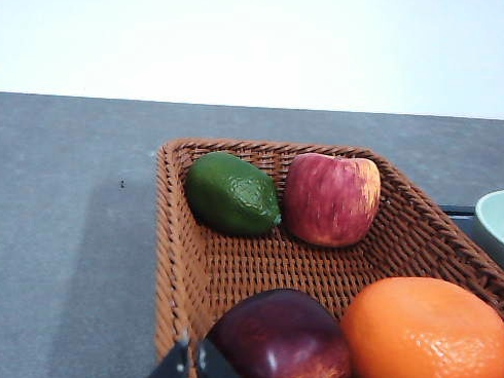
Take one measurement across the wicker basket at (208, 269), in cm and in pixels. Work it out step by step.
True size ≈ 19.8 cm
Opposite edges: (156, 248), (478, 248)
Size in the image = 478 - 156 = 322 px
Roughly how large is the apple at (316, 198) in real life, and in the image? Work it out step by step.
True size ≈ 6.7 cm
Opposite edges: (284, 195), (377, 205)
Size in the image = √((377 - 284)² + (205 - 195)²) = 94 px
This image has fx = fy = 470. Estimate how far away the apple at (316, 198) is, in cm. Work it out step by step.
Depth = focal length · true size / size in the image = 470 · 6.7 / 94 = 33.5 cm
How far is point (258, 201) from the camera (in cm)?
34.8
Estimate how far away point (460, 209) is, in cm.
46.0
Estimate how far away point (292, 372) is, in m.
0.20
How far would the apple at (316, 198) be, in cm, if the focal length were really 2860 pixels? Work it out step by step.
Depth = focal length · true size / size in the image = 2860 · 6.7 / 94 = 203.9 cm
